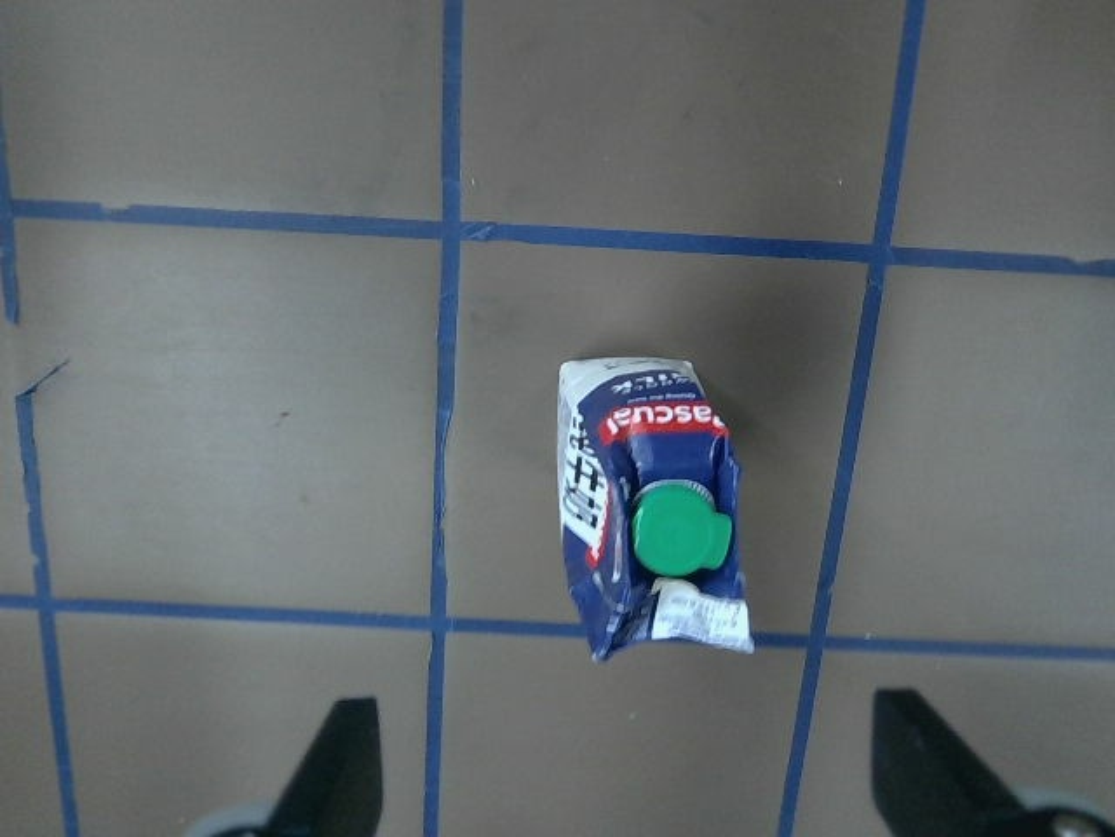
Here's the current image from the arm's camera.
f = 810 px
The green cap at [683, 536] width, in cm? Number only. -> 3.4
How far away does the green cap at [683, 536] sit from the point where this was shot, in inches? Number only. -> 11.2
